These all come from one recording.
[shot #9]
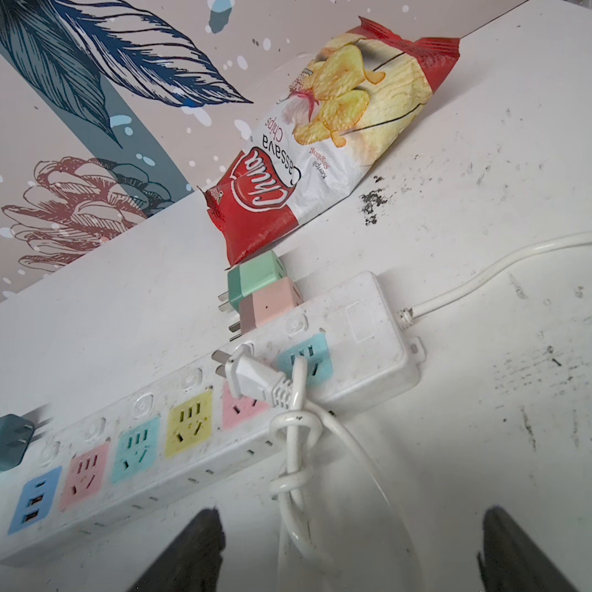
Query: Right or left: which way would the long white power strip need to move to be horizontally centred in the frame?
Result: Right
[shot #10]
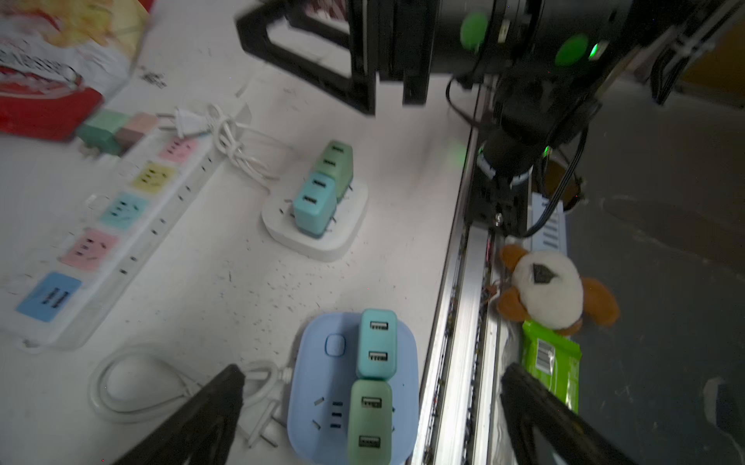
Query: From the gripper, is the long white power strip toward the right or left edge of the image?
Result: Left
